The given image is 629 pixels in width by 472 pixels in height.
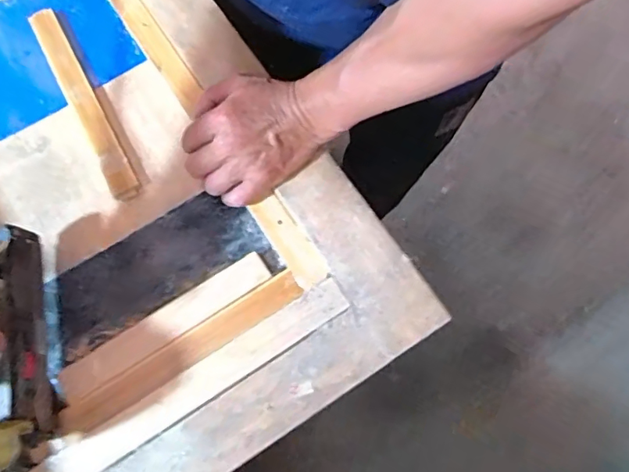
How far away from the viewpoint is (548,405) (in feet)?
4.068

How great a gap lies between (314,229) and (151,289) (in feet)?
0.537

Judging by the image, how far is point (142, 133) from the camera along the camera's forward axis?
1.708 ft

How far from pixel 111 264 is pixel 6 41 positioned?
299mm

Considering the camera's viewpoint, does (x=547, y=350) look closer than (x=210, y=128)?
No

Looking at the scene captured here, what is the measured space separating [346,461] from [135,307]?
0.889 meters

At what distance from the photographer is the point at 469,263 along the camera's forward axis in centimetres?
135.3

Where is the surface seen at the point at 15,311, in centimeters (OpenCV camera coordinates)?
(-25.1, 6.3, 40.8)

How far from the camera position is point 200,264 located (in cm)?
48.0

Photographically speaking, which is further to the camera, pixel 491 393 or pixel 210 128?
pixel 491 393

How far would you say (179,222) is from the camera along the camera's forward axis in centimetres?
49.4

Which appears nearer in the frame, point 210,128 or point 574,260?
point 210,128

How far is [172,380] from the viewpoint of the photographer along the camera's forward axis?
17.03 inches

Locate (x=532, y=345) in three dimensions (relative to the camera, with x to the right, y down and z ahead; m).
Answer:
(0.535, 0.269, 1.297)

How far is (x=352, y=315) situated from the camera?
0.454 metres

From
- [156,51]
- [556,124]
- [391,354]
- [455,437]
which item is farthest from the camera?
[556,124]

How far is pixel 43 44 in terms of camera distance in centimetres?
53.6

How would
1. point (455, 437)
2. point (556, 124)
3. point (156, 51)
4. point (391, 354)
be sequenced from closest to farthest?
point (391, 354)
point (156, 51)
point (455, 437)
point (556, 124)

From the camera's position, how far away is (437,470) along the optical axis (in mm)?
1216

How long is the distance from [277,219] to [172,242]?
0.106 meters

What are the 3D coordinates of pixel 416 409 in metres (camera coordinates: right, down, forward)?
(0.247, 0.424, 1.260)

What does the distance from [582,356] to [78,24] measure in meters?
1.267

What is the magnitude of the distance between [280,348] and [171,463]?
0.425 ft
